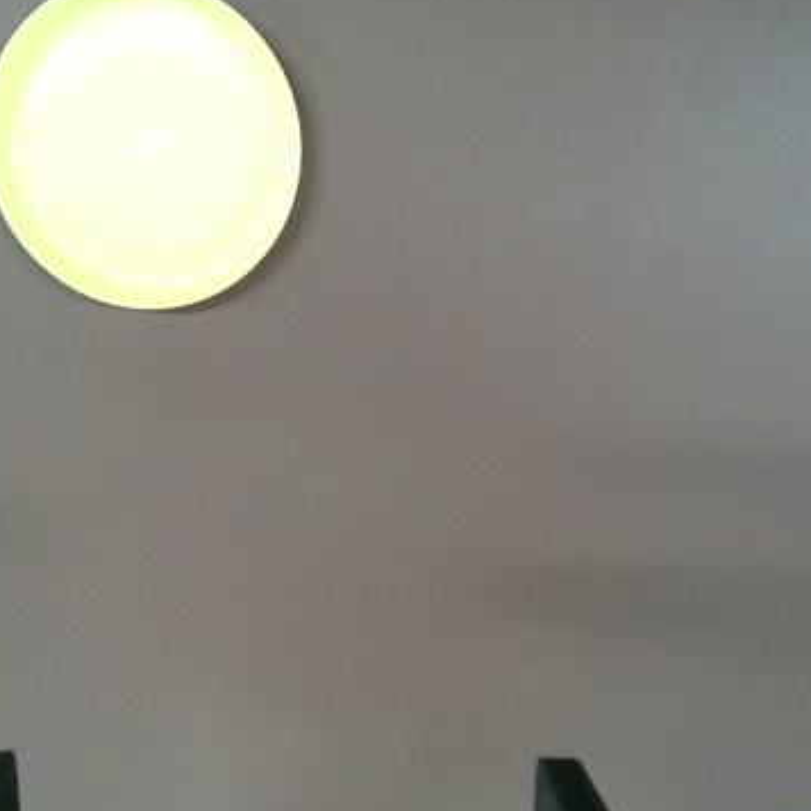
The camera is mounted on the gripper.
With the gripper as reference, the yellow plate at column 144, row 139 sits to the left.
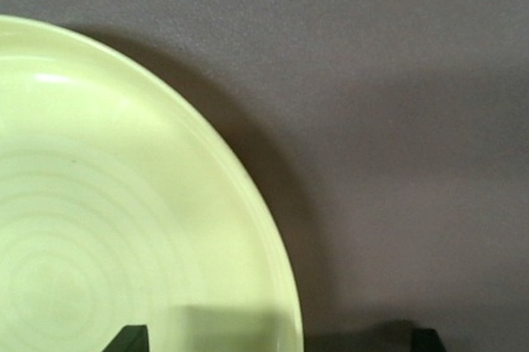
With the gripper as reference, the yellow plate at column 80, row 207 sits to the left.
